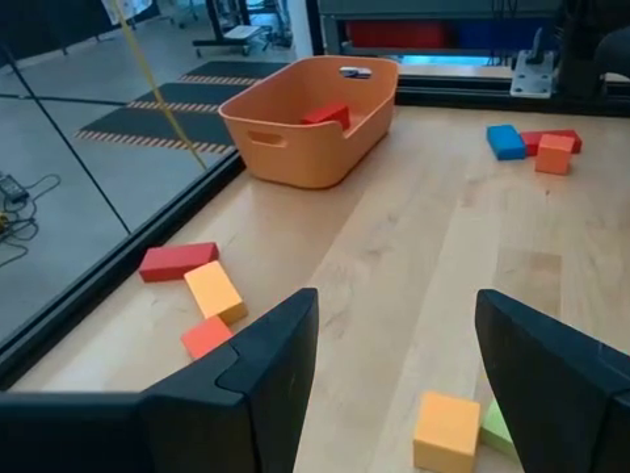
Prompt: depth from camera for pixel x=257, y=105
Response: 51.1 cm

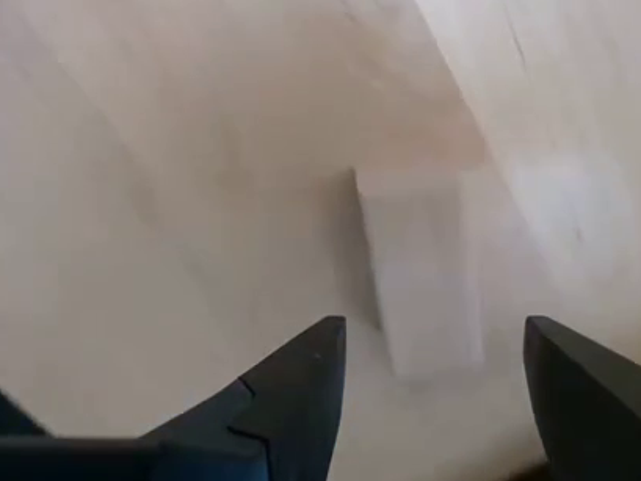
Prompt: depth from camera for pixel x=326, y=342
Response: 9.0 cm

